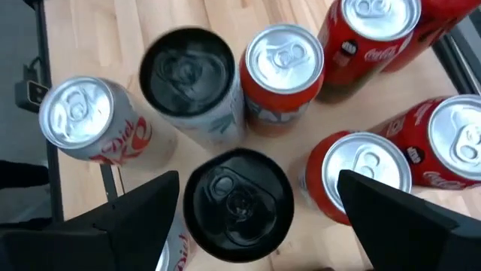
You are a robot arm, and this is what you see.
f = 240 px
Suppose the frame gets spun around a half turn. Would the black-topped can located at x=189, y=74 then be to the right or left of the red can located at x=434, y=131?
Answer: right
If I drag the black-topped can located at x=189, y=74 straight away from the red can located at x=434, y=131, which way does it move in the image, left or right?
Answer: left
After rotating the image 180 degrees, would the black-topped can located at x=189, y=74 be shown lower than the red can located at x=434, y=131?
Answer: yes
